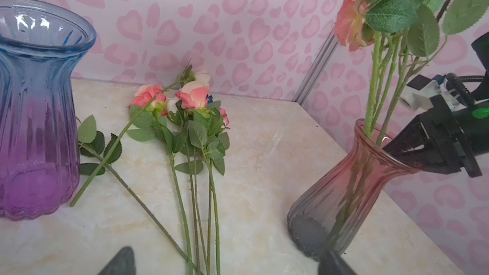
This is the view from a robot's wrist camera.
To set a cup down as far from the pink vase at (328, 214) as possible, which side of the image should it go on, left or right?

Left.

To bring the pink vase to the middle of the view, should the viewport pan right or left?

Right.

